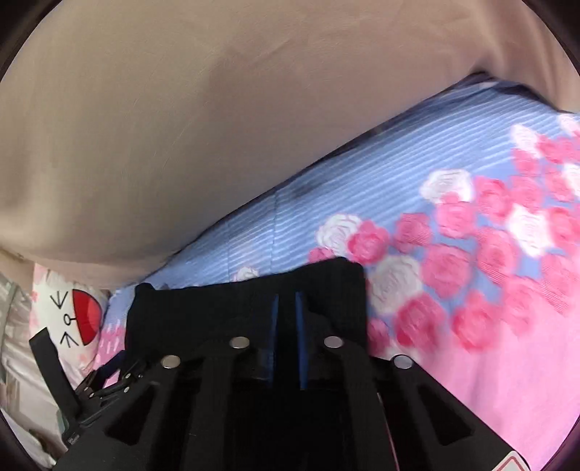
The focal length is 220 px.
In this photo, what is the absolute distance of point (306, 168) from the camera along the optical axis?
216 millimetres

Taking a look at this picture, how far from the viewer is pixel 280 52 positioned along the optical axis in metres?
0.082

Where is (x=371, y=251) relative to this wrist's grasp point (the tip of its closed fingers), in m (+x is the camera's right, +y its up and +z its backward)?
(0.053, 0.031, -0.016)

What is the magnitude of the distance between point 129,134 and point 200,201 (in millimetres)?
99

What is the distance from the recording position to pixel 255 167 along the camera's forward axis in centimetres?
16.9

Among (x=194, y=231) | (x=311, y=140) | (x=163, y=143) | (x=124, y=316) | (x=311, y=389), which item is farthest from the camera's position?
(x=124, y=316)

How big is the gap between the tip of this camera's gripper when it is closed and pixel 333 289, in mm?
29

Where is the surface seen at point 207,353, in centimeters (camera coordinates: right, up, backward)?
(-3.1, -4.1, -7.3)

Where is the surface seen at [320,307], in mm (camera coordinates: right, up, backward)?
(19, -41, -138)

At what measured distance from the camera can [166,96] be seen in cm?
8.7

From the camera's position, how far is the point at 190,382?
62 mm

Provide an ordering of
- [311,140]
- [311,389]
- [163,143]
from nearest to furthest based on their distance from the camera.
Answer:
[311,389] → [163,143] → [311,140]

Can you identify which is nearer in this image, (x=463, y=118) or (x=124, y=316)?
(x=463, y=118)

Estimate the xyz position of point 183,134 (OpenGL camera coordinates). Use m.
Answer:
(-0.065, 0.066, -0.113)

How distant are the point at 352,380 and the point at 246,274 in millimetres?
164

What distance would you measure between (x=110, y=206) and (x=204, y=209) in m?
0.095

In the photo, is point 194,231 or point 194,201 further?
point 194,231

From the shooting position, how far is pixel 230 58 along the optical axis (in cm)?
7.9

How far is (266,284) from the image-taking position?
177mm

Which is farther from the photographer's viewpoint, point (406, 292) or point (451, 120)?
point (451, 120)

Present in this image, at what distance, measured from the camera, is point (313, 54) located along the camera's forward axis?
0.086 m

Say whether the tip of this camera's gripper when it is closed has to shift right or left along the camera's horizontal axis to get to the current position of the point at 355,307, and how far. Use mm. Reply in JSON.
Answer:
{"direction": "right", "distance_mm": 38}

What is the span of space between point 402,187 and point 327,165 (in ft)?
0.259

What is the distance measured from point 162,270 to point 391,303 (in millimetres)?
375

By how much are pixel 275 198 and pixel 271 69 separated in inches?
5.72

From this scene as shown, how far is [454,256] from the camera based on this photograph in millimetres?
107

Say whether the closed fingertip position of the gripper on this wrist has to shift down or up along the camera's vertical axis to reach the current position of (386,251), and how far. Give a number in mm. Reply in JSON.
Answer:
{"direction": "up", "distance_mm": 31}
